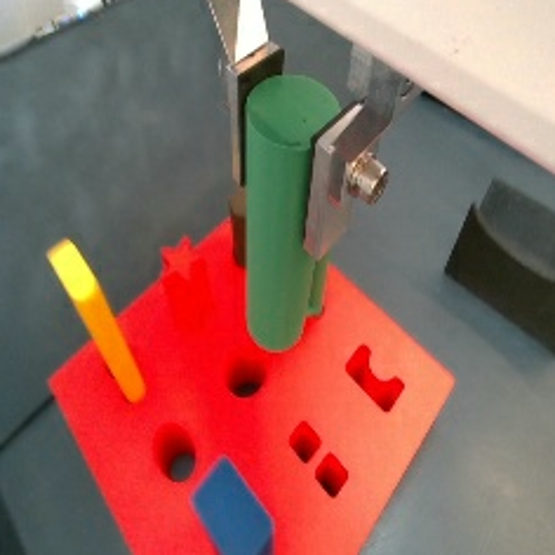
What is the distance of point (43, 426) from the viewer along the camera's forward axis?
1.052 ft

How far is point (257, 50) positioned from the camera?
129mm

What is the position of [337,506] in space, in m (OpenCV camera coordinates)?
(0.040, 0.115, 0.248)

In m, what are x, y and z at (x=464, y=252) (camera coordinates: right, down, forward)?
(0.190, -0.019, 0.379)

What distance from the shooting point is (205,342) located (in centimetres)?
30.8

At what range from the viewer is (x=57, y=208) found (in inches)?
13.05

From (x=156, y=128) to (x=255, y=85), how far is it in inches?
11.36

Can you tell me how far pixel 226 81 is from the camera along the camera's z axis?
0.126m

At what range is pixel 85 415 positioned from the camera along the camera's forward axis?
0.277 m

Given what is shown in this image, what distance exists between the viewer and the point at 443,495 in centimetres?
30.0

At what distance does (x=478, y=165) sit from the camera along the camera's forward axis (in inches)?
19.46

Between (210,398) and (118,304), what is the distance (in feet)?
0.466

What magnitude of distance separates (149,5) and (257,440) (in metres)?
0.345

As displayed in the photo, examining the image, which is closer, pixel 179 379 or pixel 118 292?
pixel 179 379

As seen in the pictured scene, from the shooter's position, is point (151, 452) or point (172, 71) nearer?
point (151, 452)

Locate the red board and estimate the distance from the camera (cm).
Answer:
[137,417], 27.6 cm

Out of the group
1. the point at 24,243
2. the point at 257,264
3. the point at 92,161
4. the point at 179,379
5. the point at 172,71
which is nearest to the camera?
the point at 257,264

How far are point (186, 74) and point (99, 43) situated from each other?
0.090 m
